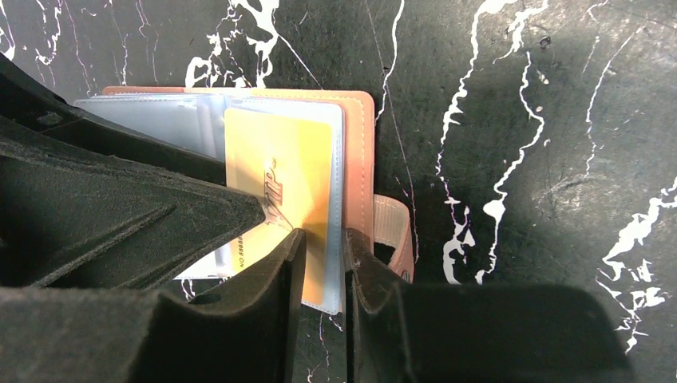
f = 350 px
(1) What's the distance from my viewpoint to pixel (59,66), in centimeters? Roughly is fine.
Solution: 22 cm.
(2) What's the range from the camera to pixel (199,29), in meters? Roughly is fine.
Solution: 0.16 m.
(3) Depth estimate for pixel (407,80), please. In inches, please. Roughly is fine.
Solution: 5 in.
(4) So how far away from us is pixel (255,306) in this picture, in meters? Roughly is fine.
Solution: 0.07 m.
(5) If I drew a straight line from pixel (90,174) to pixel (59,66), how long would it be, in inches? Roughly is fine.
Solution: 7 in.
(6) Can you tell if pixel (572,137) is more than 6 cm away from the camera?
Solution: Yes.
